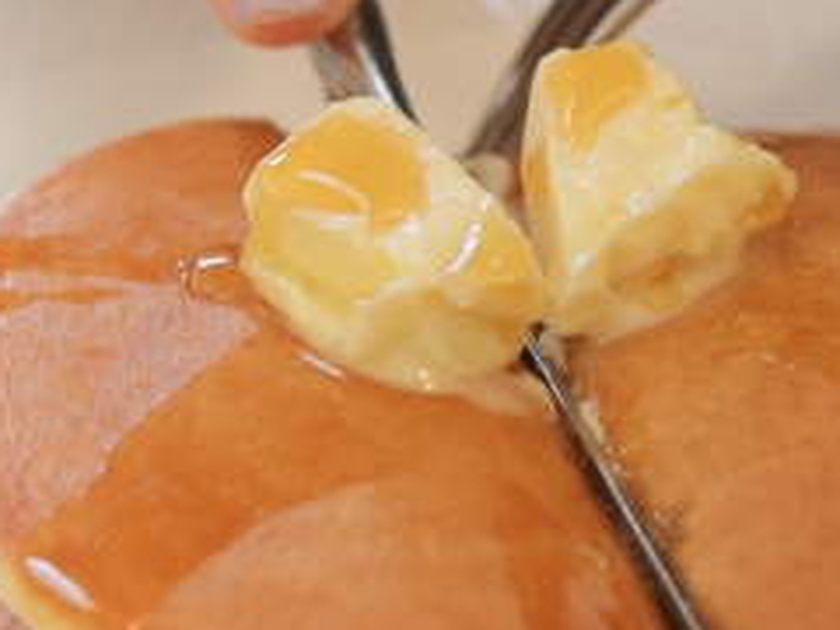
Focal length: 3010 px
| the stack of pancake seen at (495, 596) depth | 11 inches |
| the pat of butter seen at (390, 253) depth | 11 inches |
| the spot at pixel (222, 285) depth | 12 inches |
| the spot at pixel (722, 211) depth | 12 inches |
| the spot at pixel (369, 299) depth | 11 inches |
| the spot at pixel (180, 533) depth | 11 inches |
